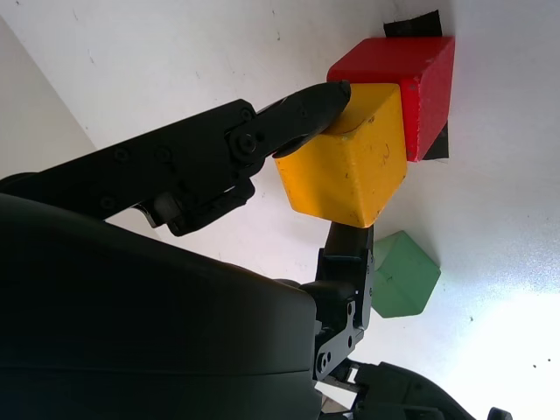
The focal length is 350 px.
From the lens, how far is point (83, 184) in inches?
2.82

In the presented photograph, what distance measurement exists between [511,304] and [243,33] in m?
0.301

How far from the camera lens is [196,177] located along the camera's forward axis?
87mm

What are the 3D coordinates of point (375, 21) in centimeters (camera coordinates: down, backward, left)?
(-10.9, -19.6, -5.1)

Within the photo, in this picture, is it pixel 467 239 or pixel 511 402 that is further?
pixel 511 402

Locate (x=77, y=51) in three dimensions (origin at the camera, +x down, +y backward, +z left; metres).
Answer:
(-0.205, -0.437, 0.270)

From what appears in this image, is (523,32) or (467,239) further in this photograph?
(467,239)

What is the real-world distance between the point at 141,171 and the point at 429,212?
0.237 meters

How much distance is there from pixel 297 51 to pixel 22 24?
475 mm

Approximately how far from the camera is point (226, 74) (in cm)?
30.0

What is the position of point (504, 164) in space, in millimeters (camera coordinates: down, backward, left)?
(-28, -207, -132)

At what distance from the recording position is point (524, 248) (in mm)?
237

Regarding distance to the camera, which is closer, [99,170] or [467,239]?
[99,170]

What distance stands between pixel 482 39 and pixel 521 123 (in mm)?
51

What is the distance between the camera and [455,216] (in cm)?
25.5

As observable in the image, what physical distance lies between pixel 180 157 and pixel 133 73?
14.63 inches

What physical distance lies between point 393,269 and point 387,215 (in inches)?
1.87

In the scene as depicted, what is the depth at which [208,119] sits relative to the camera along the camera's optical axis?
3.49 inches

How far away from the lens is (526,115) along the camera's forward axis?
183mm

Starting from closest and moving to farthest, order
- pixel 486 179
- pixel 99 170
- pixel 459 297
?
1. pixel 99 170
2. pixel 486 179
3. pixel 459 297

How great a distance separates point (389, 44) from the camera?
0.181 meters

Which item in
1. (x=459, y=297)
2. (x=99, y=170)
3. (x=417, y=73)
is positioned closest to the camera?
(x=99, y=170)

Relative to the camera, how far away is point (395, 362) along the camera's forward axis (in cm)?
46.6
